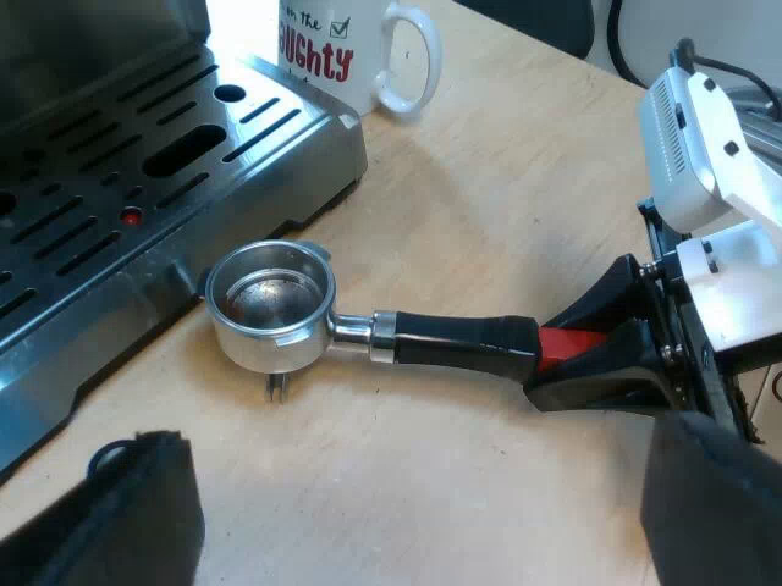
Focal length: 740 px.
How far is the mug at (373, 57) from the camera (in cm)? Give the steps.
Actual size ≈ 11.5 cm
Opposite edges: (279, 57), (441, 57)
Apparent size = 441 - 279 = 162 px
Distance = focal length * actual size / apparent size = 740 * 11.5 / 162 = 52.5 cm
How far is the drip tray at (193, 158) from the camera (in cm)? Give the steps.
Actual size ≈ 13.4 cm
Opposite edges: (36, 119), (189, 305)
Apparent size = sqrt((189 - 36)^2 + (305 - 119)^2) = 241 px
Distance = focal length * actual size / apparent size = 740 * 13.4 / 241 = 41.1 cm
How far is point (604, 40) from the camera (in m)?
1.426
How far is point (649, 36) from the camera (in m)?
1.376
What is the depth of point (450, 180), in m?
0.517
